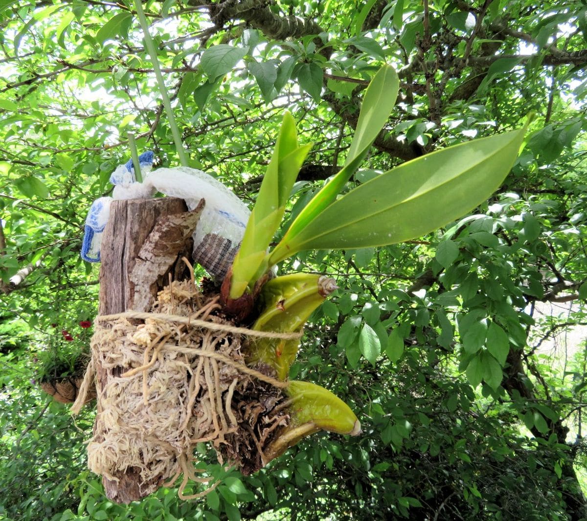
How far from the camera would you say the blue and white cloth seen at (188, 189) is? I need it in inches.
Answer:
The depth is 14.8in.
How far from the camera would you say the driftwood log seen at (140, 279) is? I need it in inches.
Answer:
The depth is 14.6in.
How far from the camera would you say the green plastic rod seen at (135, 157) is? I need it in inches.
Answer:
The depth is 16.6in.
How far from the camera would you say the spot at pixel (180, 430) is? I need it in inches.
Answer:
The depth is 13.7in.
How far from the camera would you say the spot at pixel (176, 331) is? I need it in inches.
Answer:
The depth is 13.9in.
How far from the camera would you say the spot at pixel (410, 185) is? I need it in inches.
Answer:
The depth is 11.2in.
